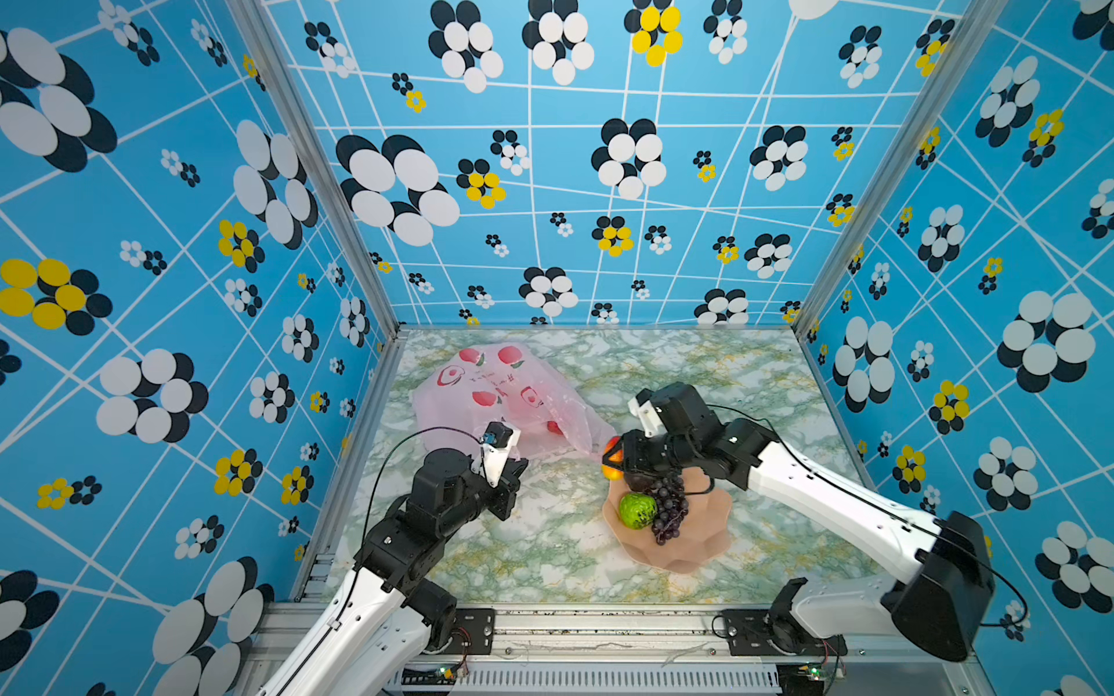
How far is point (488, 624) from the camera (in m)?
0.76
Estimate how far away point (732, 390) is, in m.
1.09
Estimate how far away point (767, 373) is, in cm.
111.9
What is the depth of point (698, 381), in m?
1.11
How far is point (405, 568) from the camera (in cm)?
50.3
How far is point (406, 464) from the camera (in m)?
0.97
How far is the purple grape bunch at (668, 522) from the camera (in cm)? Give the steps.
Opposite edges: (659, 545), (676, 500)
Real size ≈ 9.3 cm
Apparent size = √((676 − 659)² + (545 − 500)²) = 48 px
Focal length ≈ 430 px
Depth = focal length × real size ÷ apparent size = 430 × 9.3 ÷ 48 = 83.3 cm
